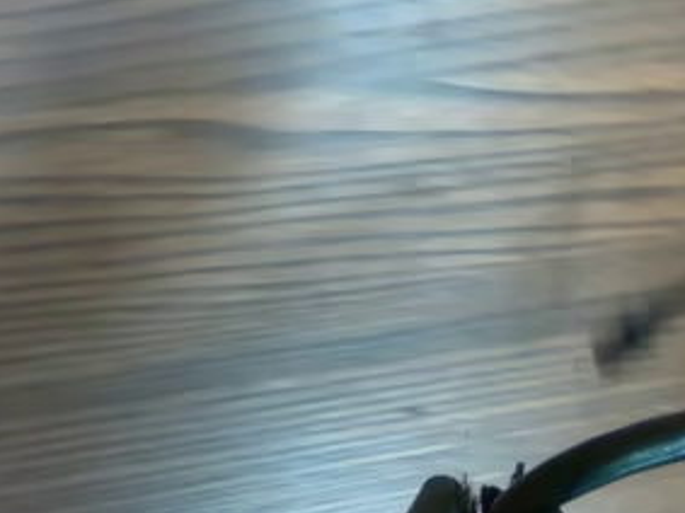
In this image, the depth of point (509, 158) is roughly 0.232 metres.
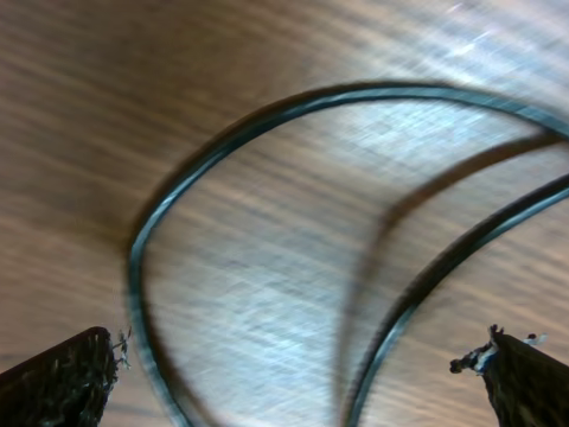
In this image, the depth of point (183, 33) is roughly 0.095 metres.
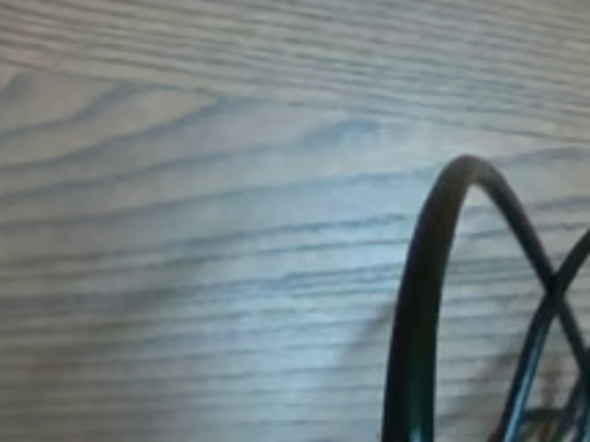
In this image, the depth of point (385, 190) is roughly 0.318 metres.
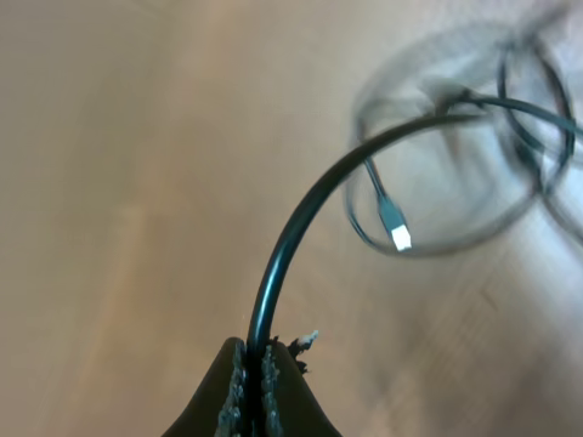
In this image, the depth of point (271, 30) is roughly 0.408 metres.
